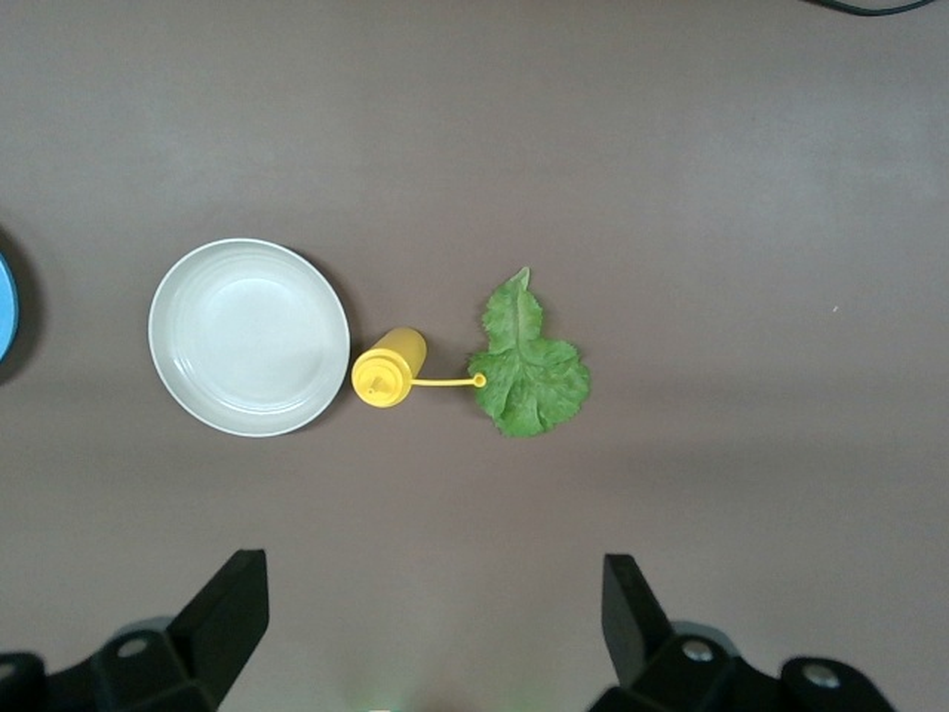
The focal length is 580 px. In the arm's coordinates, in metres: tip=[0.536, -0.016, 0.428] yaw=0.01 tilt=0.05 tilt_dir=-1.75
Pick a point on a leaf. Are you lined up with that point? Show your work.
Leaf: at (536, 389)
Going straight down, the gripper lands at: (467, 346)
Gap right in the image ≈ 0.070 m
Gap up in the image ≈ -0.045 m
Image right, in the arm's axes = (cos(yaw), sin(yaw)) = (cos(0.01), sin(0.01)) = (1.000, 0.010)
Image up, in the arm's axes = (-sin(yaw), cos(yaw)) = (-0.010, 1.000)
Move = gap right × image right + gap up × image up = 0.070 × (1.000, 0.010) + (-0.045) × (-0.010, 1.000) = (0.070, -0.044) m
Goal = tip + move = (0.536, -0.016) + (0.070, -0.044) = (0.606, -0.060) m
Distance to move = √(0.070² + (-0.044)²) = 0.083 m
Lined up (within 0.02 m)? 0.083 ≥ 0.02, so no
